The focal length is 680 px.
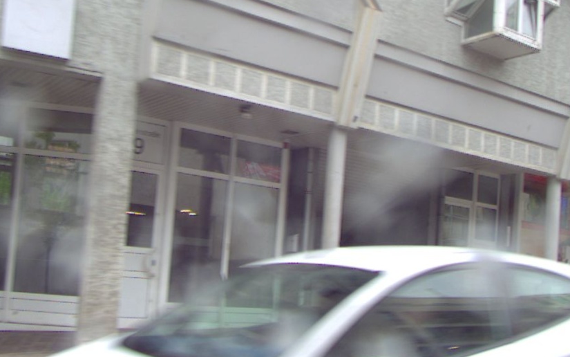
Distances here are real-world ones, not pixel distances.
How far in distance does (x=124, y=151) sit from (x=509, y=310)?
5.84m

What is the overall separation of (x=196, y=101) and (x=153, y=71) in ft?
4.92

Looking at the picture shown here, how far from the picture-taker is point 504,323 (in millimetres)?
3869

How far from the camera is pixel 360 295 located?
4.38 m

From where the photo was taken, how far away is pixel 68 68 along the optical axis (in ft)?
27.0

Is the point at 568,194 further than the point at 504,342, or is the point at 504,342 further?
the point at 568,194

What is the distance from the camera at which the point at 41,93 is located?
10047 millimetres

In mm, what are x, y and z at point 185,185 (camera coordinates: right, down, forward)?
(-2343, 165, 15787)

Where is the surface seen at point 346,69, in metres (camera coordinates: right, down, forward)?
(0.87, -1.51, 10.11)

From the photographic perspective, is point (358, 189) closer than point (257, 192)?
No

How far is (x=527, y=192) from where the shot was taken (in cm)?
1646

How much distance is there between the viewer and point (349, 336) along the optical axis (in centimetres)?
430

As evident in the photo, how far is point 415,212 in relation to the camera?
14.5 meters

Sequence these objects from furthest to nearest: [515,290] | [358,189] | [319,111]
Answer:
1. [358,189]
2. [319,111]
3. [515,290]

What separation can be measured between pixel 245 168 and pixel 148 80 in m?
5.30

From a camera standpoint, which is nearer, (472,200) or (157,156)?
(157,156)

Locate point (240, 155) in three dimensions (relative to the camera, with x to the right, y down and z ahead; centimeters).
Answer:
(-92, -45, 1399)

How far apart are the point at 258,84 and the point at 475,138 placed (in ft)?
14.9

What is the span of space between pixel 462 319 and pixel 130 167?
295 inches

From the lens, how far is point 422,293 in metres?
3.20

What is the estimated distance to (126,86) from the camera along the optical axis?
28.2 feet

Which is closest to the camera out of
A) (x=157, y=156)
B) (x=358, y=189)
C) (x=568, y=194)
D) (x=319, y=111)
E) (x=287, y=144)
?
(x=319, y=111)

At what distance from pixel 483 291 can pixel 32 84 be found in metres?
7.40
